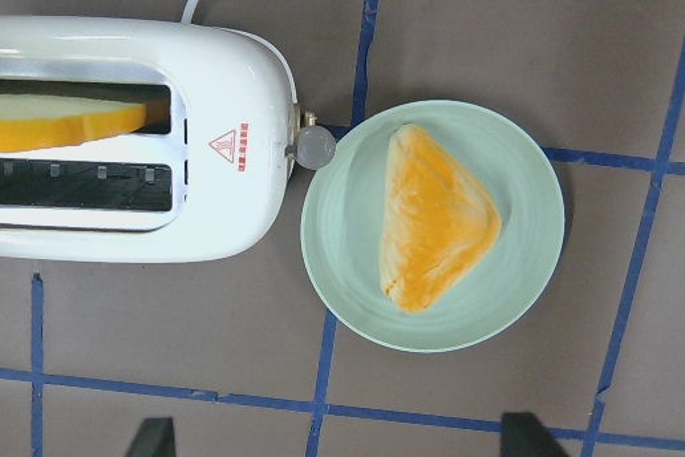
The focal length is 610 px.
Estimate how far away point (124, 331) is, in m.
0.518
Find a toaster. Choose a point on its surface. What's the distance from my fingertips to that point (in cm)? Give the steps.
Where the fingertips would meet: at (336, 439), depth ~ 16.0 cm
Toaster: at (187, 186), depth ~ 32.7 cm
Forward = object depth - fingertip depth = 32.7 - 16.0 = 16.7 cm
Right of the fingertips ~ -6.8 cm
Down from the fingertips ~ -7.2 cm
Straight-line distance = sqrt(forward**2 + right**2 + down**2) = sqrt(16.7**2 + (-6.8)**2 + (-7.2)**2) = 19.4 cm
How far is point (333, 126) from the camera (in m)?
0.474
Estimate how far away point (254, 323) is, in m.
0.514
